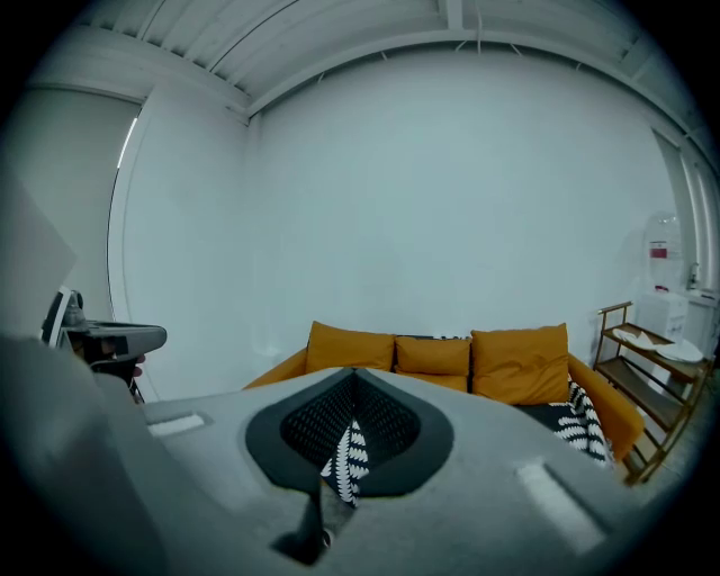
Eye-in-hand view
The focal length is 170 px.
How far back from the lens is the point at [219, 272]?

Roughly 44.1 inches.

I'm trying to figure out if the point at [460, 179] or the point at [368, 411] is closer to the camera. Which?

The point at [368, 411].

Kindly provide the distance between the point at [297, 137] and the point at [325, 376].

Roughly 63.9 inches.

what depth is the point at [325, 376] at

Roughly 3.7 inches.

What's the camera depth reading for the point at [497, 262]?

Roughly 28.3 inches.

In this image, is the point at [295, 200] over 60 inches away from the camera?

No.

